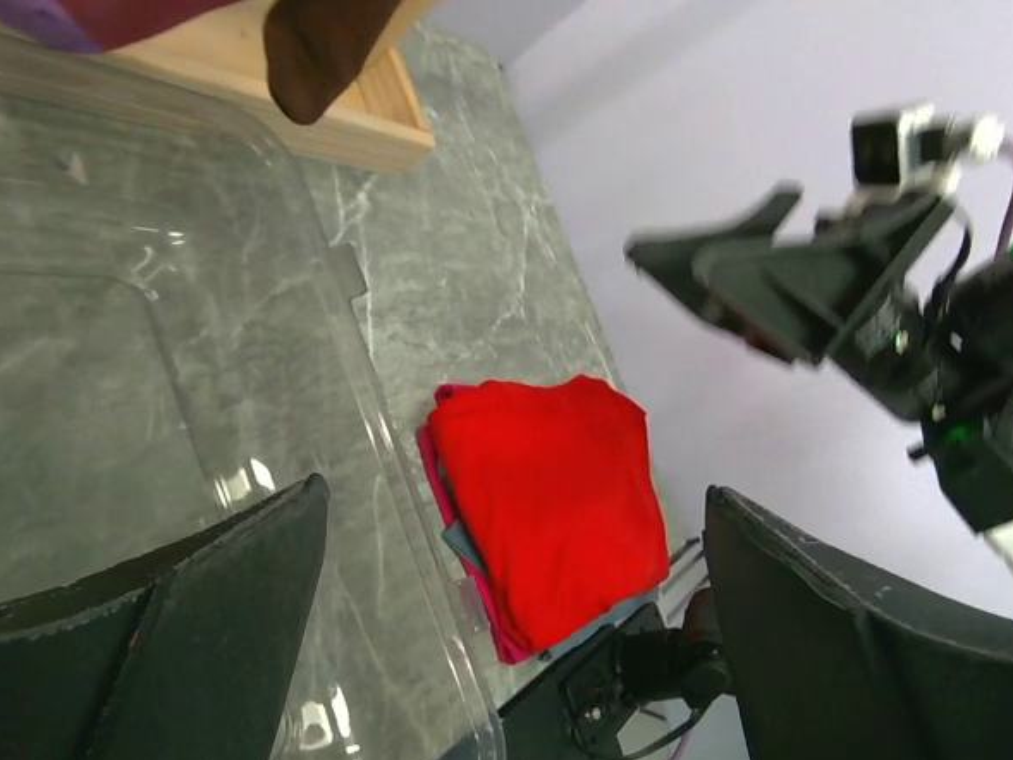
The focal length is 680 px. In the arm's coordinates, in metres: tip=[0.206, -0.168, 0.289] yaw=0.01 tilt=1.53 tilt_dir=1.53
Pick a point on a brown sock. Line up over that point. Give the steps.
Brown sock: at (320, 42)
Where the gripper would land: (32, 684)
Offset right in the picture ≈ -0.045 m, after correcting for the viewing angle (in raw pixels, the point is right of the landing spot)
Offset up in the picture ≈ 0.273 m
Picture right, in the arm's axes = (cos(yaw), sin(yaw)) = (cos(0.01), sin(0.01)) = (1.000, 0.010)
Picture up, in the arm's axes = (-sin(yaw), cos(yaw)) = (-0.010, 1.000)
Move = offset right * picture right + offset up * picture up = -0.045 * (1.000, 0.010) + 0.273 * (-0.010, 1.000) = (-0.048, 0.273) m
New position = tip + move = (0.206, -0.168) + (-0.048, 0.273) = (0.158, 0.105) m
Distance to move = sqrt((-0.048)^2 + 0.273^2) = 0.277 m
Lined up before the move (within 0.02 m)? 0.277 >= 0.02, so no
